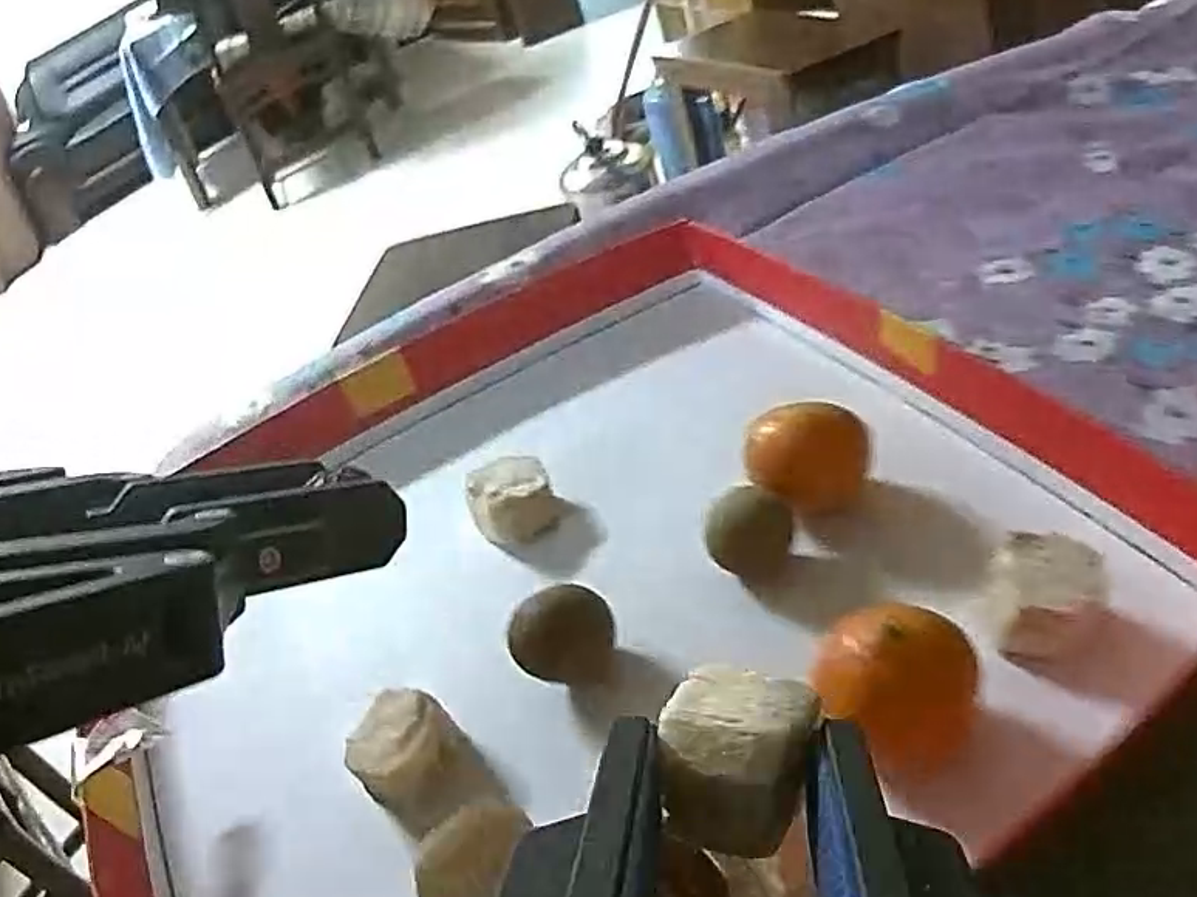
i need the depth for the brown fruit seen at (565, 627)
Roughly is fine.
Around 8 inches.
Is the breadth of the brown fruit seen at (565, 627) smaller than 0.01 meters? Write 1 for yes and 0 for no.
0
